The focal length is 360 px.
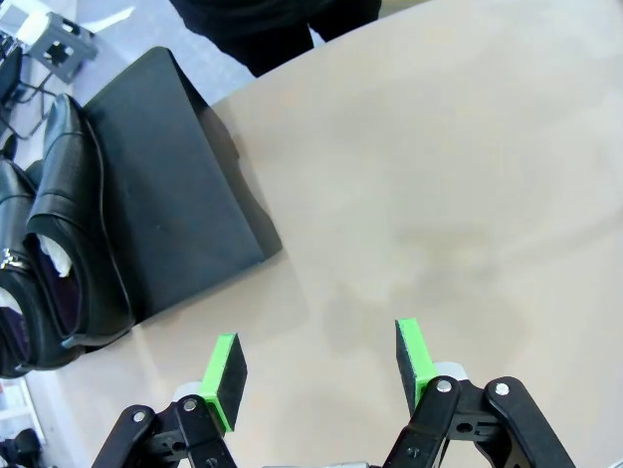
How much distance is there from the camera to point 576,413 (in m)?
0.268

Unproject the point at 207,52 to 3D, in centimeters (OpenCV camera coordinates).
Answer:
(-53.3, -93.2, 164.0)

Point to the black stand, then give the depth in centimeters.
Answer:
(164, 185), 33.0 centimeters

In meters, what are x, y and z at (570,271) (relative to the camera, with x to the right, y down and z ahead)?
(0.257, 0.036, 0.293)

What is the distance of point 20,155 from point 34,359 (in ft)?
8.849

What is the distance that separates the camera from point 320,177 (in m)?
0.377

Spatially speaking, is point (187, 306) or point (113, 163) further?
point (187, 306)

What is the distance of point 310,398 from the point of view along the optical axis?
35.1 cm

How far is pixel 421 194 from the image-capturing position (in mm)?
346

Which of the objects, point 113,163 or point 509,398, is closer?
point 509,398

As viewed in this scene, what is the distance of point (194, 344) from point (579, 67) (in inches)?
22.20

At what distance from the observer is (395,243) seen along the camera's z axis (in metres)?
0.348

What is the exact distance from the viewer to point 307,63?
0.401 meters

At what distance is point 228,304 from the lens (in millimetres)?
390

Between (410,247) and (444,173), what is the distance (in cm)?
8.2

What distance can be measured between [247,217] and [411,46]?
0.269 m

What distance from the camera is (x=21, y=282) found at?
0.293m

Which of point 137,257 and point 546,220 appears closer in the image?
point 546,220
